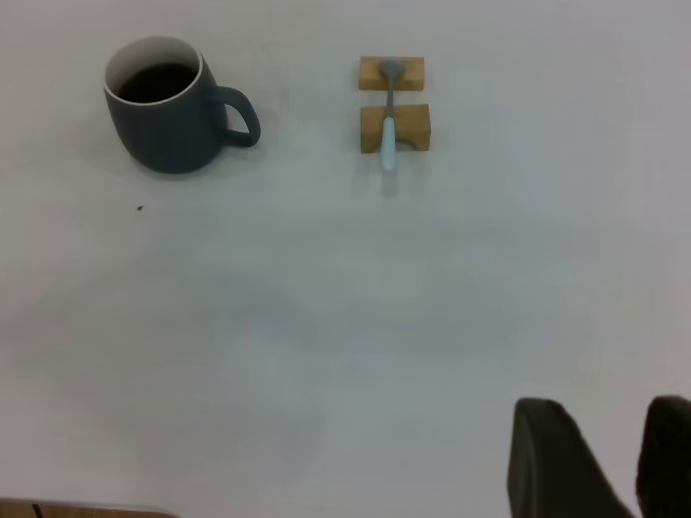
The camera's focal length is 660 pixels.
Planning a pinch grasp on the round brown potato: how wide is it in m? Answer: The camera can't see the round brown potato from here.
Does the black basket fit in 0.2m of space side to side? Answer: This image doesn't seem to have a black basket in it.
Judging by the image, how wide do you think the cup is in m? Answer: 0.090m
